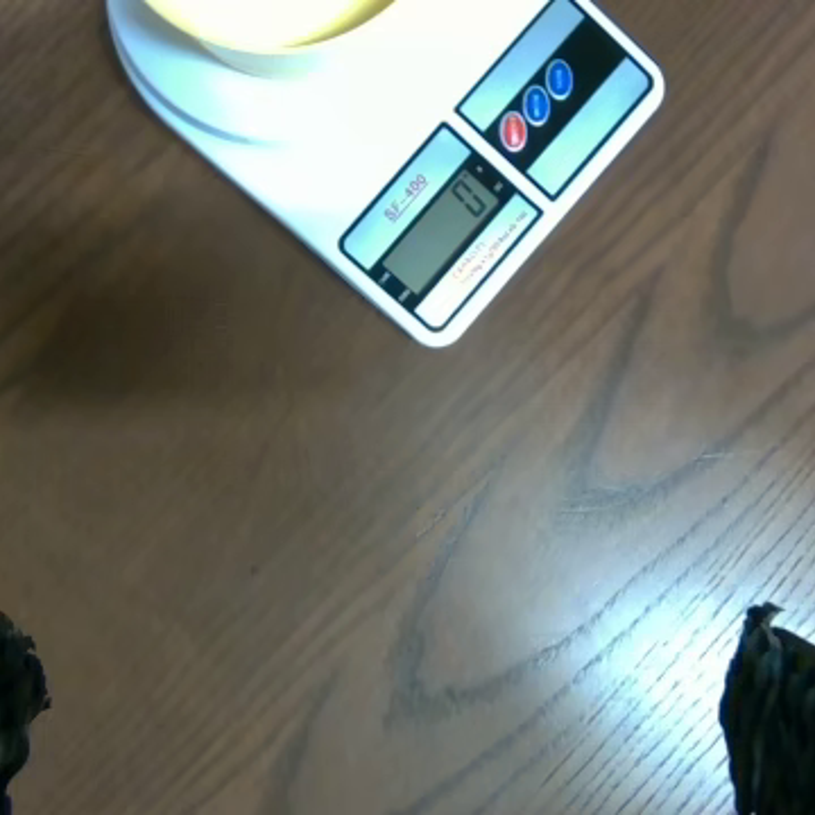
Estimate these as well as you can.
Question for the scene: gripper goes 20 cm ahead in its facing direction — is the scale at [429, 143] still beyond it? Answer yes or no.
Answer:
Yes.
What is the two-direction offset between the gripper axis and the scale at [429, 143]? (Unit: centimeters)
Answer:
1.7 cm right, 3.7 cm up.
